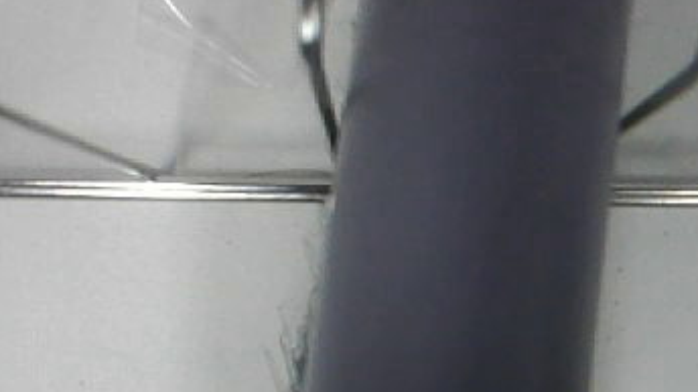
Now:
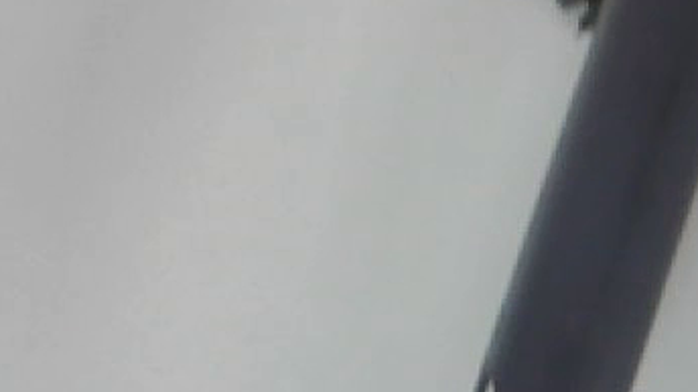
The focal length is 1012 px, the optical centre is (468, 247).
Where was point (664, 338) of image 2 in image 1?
out of view
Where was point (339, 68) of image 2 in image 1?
out of view
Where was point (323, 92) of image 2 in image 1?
out of view
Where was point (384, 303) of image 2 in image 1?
out of view
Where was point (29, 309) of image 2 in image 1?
out of view
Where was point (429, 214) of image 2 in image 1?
out of view
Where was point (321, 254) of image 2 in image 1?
out of view
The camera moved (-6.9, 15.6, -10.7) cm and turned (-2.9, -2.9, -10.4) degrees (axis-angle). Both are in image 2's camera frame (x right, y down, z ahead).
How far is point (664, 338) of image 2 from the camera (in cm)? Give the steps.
In image 1: out of view, so can't triangulate
Depth by eye ~ 32.1 cm
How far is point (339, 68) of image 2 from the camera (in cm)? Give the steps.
In image 1: out of view, so can't triangulate
Depth by eye ~ 31.5 cm
